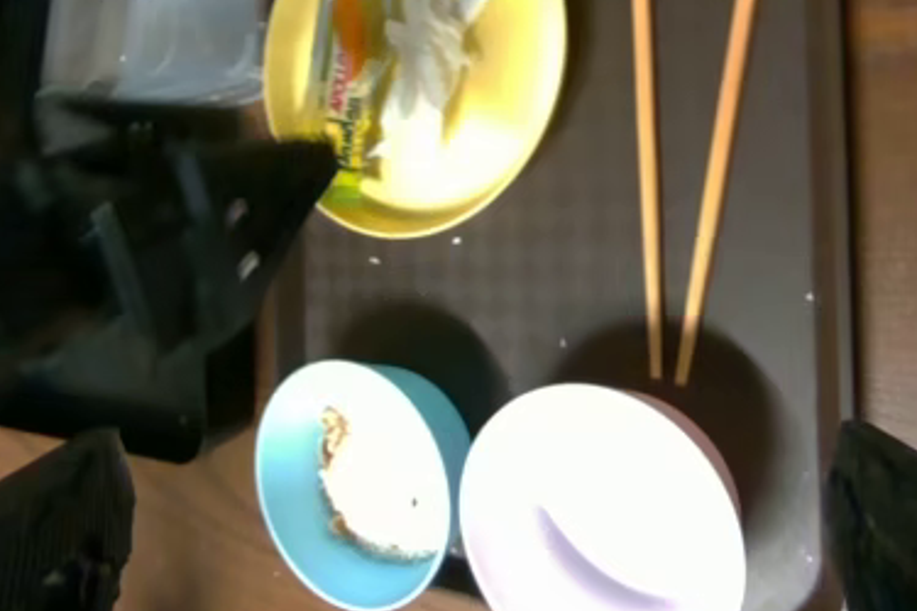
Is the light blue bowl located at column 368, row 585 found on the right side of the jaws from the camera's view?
no
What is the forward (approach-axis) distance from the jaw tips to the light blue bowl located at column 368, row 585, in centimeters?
roughly 21.0 cm
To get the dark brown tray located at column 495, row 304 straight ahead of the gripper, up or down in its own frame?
down
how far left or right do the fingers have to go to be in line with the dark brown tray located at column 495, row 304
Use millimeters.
14 mm to the right
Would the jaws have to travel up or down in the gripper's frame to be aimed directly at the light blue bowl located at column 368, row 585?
down
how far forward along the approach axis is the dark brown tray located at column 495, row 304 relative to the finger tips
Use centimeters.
roughly 26.2 cm
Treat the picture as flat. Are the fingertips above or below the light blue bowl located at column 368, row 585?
above
